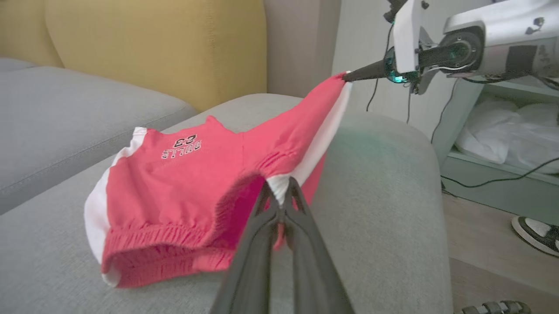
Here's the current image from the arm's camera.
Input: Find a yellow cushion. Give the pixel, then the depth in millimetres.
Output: [153, 43], 683 millimetres
